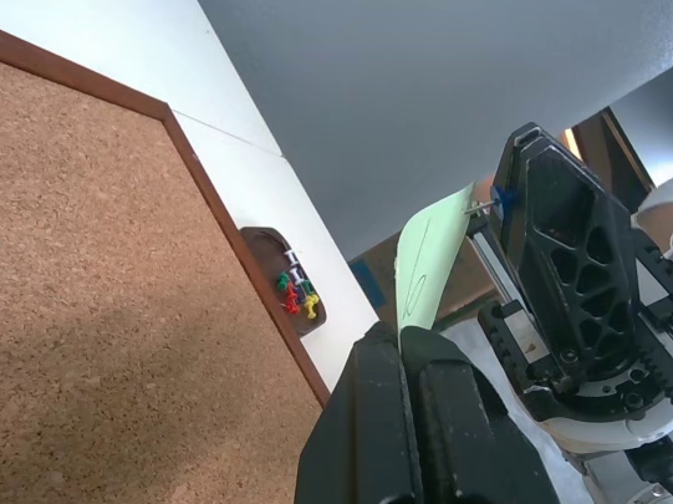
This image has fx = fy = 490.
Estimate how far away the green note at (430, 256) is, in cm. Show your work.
Real size ≈ 1.5 cm
Edge pixels: (398, 245), (452, 264)
Apparent size = √((452 - 398)² + (264 - 245)²) = 57 px
Distance from the camera = focal length · real size / apparent size = 490 · 1.5 / 57 = 12.9 cm
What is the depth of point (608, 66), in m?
0.826
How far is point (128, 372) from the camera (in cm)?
18.1
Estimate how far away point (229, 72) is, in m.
0.567
